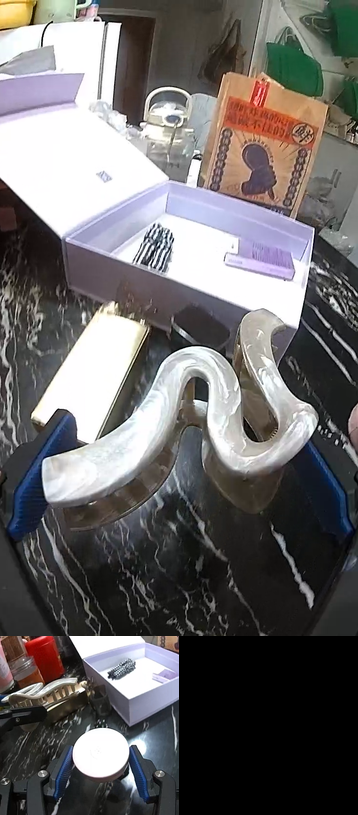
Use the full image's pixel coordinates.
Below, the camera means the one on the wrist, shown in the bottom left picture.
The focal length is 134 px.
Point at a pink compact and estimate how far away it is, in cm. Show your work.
Position in the image: (101, 757)
Endpoints: (72, 755), (129, 755)
Span in pixels = 129 - 72 = 57 px
Real span: about 4.8 cm
Depth = focal length * real span / span in pixels = 134 * 4.8 / 57 = 11.3 cm
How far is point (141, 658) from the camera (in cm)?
41.8
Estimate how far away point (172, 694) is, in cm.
23.4
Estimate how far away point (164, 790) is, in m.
0.06
